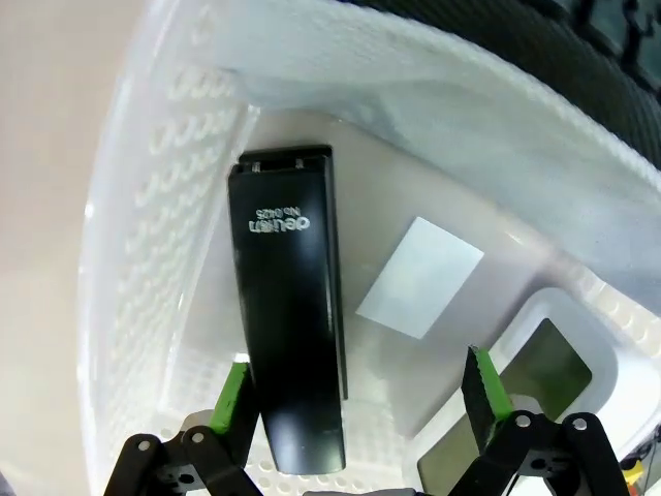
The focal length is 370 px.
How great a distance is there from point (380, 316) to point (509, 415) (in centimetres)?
7.1

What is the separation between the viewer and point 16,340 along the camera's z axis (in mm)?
140

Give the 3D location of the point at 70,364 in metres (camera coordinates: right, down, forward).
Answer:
(-0.123, 0.053, 0.150)

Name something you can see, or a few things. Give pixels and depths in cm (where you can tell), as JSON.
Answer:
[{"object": "black stapler", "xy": [289, 309], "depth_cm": 11.0}, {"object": "basket", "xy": [144, 259]}]

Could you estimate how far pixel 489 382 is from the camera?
11.5 centimetres

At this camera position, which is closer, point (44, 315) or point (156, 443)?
point (156, 443)

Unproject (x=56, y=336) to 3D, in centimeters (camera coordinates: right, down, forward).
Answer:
(-12.6, 3.8, 14.4)

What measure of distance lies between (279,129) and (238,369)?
0.09 meters

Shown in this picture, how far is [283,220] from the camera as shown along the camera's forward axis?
0.336 ft

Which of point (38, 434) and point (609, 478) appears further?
point (38, 434)

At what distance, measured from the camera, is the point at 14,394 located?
14.8 cm

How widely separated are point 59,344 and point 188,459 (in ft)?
0.35

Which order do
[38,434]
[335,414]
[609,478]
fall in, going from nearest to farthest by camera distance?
[609,478], [335,414], [38,434]

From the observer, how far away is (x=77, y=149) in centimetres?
12.3

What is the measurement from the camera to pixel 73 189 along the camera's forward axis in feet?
0.42

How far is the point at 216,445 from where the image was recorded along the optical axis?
9.3 centimetres

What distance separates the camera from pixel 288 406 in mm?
121

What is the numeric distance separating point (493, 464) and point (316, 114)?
123 mm
